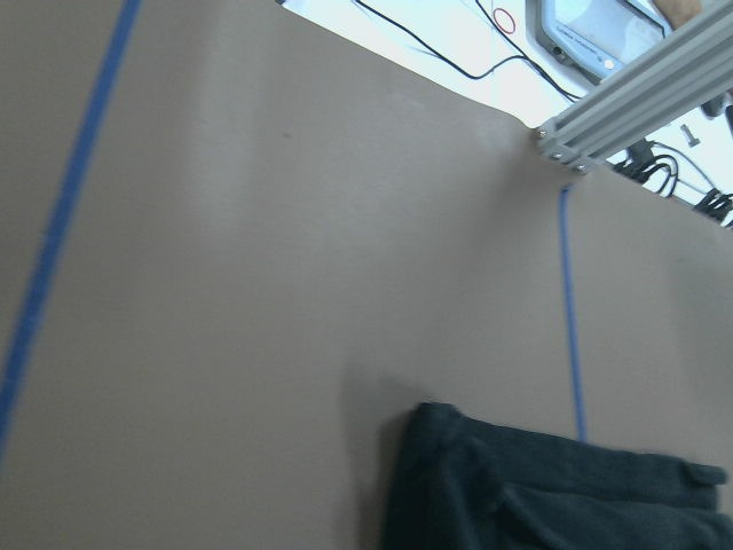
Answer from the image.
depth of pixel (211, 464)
Around 0.30 meters.
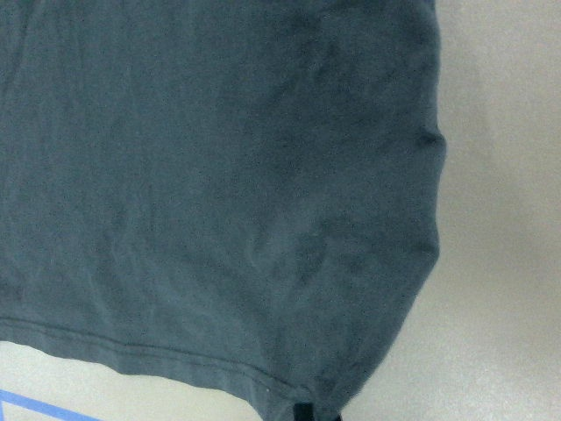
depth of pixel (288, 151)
Around 0.20 meters.
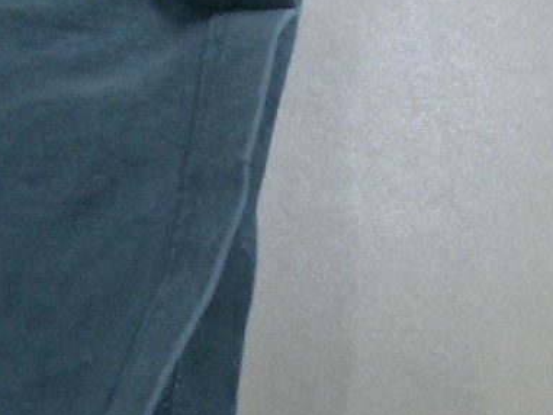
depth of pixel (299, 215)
Around 0.18 meters.
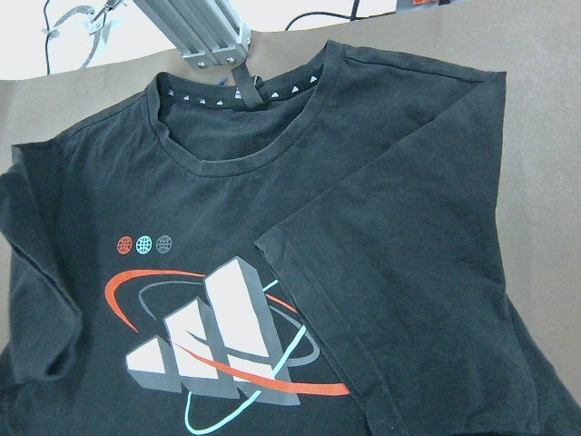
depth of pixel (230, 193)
Around 0.39 meters.
